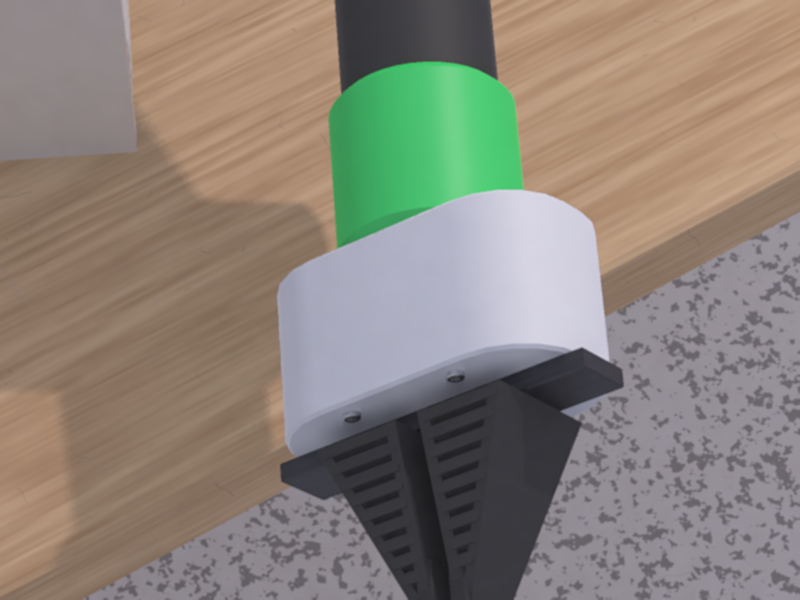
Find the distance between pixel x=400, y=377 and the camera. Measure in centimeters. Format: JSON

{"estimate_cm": 82.0}

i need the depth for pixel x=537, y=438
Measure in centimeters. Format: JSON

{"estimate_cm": 82.1}

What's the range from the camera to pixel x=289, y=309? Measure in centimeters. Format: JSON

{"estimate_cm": 85.5}

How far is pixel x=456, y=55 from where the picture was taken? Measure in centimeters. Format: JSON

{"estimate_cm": 86.8}

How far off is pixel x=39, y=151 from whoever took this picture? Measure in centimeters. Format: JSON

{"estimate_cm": 102.9}

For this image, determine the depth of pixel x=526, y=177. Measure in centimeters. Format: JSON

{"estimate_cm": 102.7}

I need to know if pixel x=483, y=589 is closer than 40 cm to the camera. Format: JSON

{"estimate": false}

